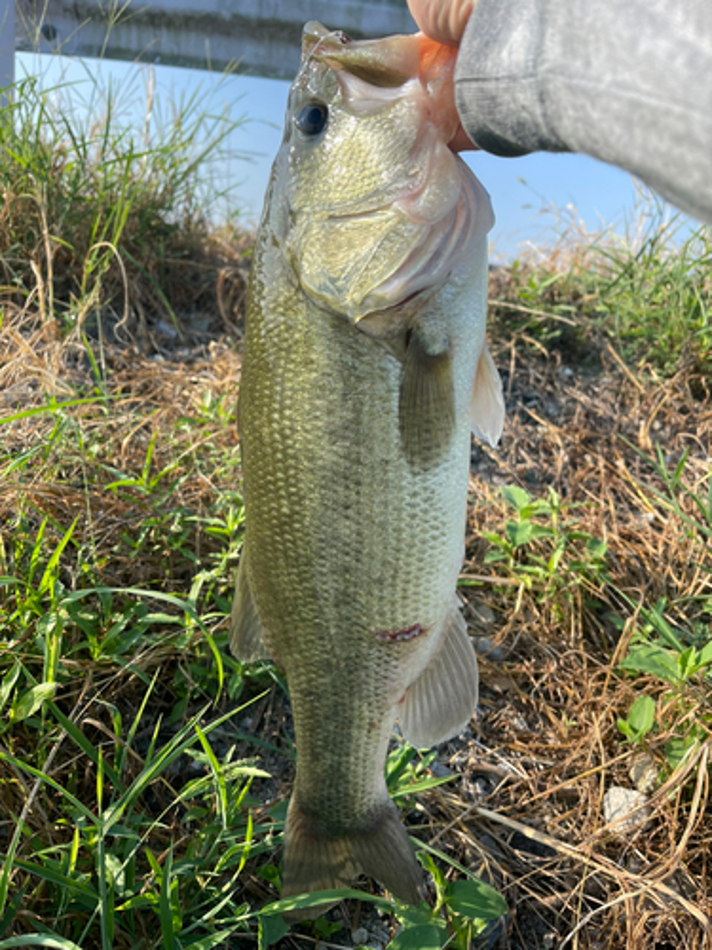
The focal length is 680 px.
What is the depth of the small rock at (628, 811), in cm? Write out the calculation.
Edges: (622, 787), (622, 837)
Physical size ≈ 3.4 cm
Size in pixels = 837 - 787 = 50 px
Distance from the camera = focal length · physical size / size in pixels = 680 · 3.4 / 50 = 46.2 cm
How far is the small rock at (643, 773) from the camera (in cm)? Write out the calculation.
Edges: (643, 752), (643, 793)
Physical size ≈ 2.8 cm
Size in pixels = 793 - 752 = 41 px
Distance from the camera = focal length · physical size / size in pixels = 680 · 2.8 / 41 = 46.4 cm
